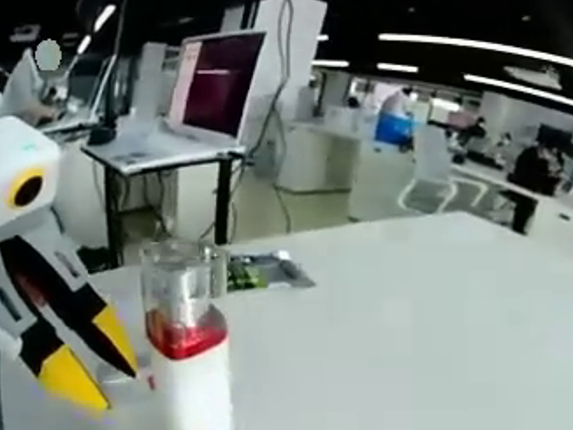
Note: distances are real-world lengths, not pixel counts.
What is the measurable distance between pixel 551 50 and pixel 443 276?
458.1cm

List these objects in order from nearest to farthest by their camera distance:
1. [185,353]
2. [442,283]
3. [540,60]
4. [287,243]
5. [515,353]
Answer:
1. [185,353]
2. [515,353]
3. [442,283]
4. [287,243]
5. [540,60]

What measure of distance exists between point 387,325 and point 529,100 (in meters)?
4.838

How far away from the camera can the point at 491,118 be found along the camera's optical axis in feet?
13.807

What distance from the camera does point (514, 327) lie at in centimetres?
43.3

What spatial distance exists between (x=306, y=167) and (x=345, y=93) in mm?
1719

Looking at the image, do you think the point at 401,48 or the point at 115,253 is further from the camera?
the point at 401,48

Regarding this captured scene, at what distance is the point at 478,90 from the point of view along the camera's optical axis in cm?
426.9

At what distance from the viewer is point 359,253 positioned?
2.070ft

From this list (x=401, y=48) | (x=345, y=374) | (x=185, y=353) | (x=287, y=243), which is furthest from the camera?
(x=401, y=48)

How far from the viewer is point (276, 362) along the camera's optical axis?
33.9 cm

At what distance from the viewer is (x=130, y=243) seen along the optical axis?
86.43 inches

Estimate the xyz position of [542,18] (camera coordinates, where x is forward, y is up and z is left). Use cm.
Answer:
(302.6, 241.2, -257.8)

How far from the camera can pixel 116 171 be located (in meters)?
0.583

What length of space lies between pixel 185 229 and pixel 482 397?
192.4 centimetres

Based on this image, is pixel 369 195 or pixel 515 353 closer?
pixel 515 353

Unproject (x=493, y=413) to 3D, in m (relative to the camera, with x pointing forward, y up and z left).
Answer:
(0.273, -0.185, -0.190)

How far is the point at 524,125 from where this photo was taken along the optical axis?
3965 millimetres

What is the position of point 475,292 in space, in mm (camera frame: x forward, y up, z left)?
(530, -119, -301)

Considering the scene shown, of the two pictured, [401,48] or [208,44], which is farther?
[401,48]

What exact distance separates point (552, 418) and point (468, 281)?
0.326 meters

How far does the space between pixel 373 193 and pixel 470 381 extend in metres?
2.711

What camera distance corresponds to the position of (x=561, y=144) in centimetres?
358.6
